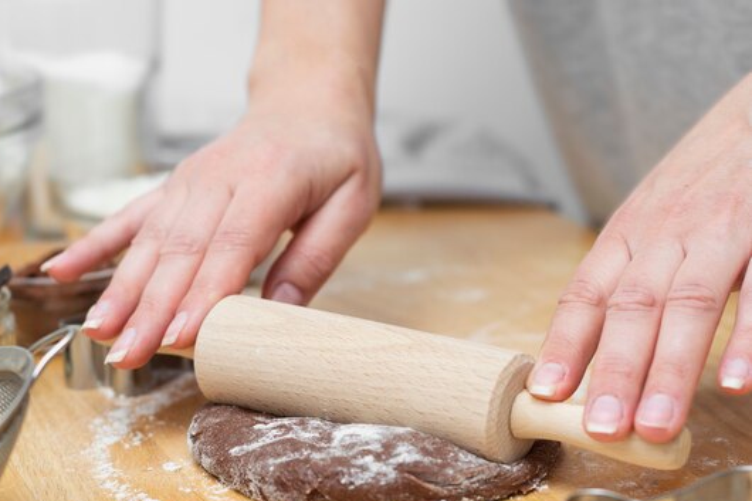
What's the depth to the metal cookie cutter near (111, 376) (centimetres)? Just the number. 78.6
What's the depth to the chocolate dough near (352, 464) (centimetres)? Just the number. 65.4
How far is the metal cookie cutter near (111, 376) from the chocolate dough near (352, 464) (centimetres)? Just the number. 16.9
